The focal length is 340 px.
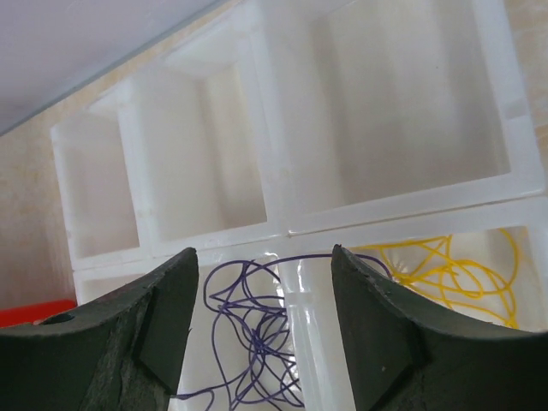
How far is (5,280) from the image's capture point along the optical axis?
0.580m

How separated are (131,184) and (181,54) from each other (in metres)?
0.119

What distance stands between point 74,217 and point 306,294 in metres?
0.251

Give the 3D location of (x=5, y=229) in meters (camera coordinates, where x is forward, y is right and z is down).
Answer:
(0.571, -0.462, 0.036)

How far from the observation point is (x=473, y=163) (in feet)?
0.679

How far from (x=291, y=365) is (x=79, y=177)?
268 mm

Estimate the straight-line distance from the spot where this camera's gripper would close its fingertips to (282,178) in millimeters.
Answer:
58

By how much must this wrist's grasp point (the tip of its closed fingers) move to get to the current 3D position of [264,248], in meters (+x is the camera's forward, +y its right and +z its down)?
(0.053, -0.002, 0.004)

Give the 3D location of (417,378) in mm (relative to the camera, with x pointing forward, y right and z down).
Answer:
(66, 29, 34)

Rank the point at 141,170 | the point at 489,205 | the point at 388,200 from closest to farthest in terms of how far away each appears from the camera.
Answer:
1. the point at 489,205
2. the point at 388,200
3. the point at 141,170

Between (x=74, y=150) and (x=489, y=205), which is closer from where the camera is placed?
(x=489, y=205)

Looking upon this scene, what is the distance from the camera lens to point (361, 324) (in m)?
0.104

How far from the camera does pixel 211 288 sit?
0.274 meters

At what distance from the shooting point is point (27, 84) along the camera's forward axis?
0.436m

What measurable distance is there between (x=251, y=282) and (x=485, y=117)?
200 mm

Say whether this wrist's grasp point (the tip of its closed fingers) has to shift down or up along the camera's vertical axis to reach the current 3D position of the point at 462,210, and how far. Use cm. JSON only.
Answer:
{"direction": "up", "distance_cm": 1.9}

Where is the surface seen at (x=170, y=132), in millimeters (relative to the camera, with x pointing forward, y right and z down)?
(276, -85, -63)

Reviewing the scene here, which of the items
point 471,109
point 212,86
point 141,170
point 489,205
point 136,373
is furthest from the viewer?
point 212,86

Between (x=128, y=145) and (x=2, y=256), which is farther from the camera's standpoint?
(x=2, y=256)

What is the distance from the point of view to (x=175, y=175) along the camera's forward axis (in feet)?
0.891

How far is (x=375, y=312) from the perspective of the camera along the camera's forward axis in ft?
0.299

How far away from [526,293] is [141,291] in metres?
0.211

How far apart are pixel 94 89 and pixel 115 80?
0.134 feet

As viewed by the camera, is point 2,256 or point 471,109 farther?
point 2,256

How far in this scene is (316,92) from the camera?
0.237m

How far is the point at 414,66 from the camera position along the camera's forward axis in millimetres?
223

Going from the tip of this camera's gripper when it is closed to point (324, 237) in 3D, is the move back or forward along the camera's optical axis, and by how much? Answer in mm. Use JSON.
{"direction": "forward", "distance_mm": 36}
